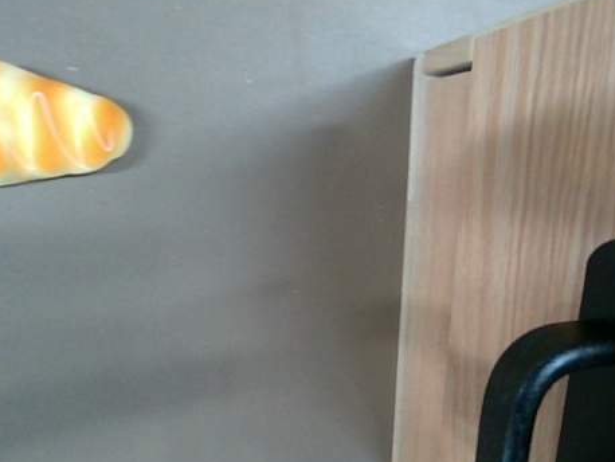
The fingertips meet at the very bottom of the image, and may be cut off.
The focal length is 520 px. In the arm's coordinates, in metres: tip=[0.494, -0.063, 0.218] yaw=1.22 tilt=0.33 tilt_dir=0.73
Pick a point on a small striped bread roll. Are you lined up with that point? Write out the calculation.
Small striped bread roll: at (22, 125)
Going straight down, the gripper lands at: (270, 277)
Gap right in the image: about -0.121 m
Gap up in the image: about 0.102 m
Image right, in the arm's axes = (cos(yaw), sin(yaw)) = (cos(1.22), sin(1.22)) = (0.344, 0.939)
Image up, in the arm's axes = (-sin(yaw), cos(yaw)) = (-0.939, 0.344)
Move = gap right * image right + gap up * image up = -0.121 * (0.344, 0.939) + 0.102 * (-0.939, 0.344) = (-0.137, -0.079) m
Target = tip + move = (0.494, -0.063) + (-0.137, -0.079) = (0.357, -0.142) m
Length of the move = sqrt((-0.137)^2 + (-0.079)^2) = 0.158 m
Lined up (within 0.02 m)? 0.158 >= 0.02, so no
